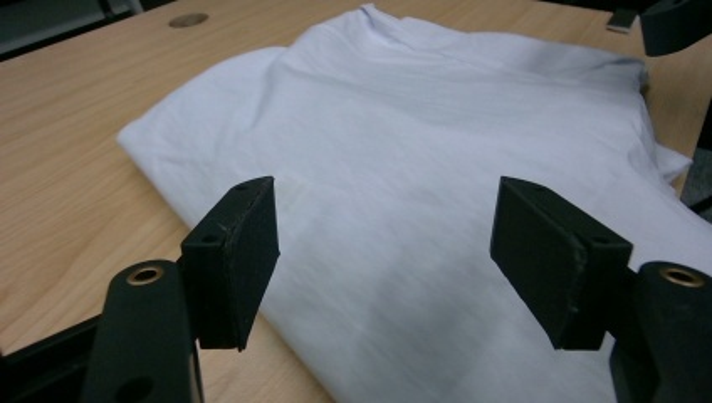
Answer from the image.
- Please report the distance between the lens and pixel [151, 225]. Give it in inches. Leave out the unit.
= 8.4
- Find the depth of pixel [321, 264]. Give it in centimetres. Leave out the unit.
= 16.0
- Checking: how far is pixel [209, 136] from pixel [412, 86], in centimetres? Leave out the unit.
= 14.9
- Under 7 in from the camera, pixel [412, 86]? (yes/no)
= no
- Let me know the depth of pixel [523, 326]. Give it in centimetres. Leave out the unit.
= 13.9
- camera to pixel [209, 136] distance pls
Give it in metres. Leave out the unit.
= 0.214
